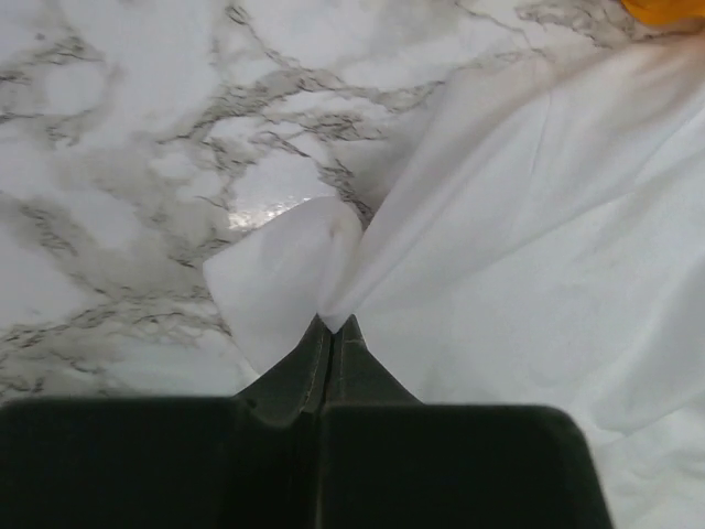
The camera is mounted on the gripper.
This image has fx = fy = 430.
Input: what depth is the spot at pixel 430,497 at
Report lengths in cm.
Output: Roughly 3.0 centimetres.
Input: From this vantage point, how far off is the spot at pixel 486,24 (cm)?
Output: Roughly 22.4 centimetres.
Input: Which is at a greater distance from the camera, the spot at pixel 256,211 or the spot at pixel 489,146?
Output: The spot at pixel 256,211.
Input: Depth of the spot at pixel 393,159 from the viewer (cm)?
Output: Roughly 23.5 centimetres.
Input: For this photo, is the spot at pixel 529,143 or the spot at pixel 238,240 closer to the camera?
Output: The spot at pixel 529,143.
Input: Say how far the spot at pixel 430,497 is from the spot at pixel 256,211. Report lengths in cm.
Output: Roughly 22.6 centimetres.
Input: Please compute the straight-line distance between the spot at pixel 393,159 and the spot at pixel 238,240. Report lengths in cm.
Output: Roughly 9.8 centimetres.
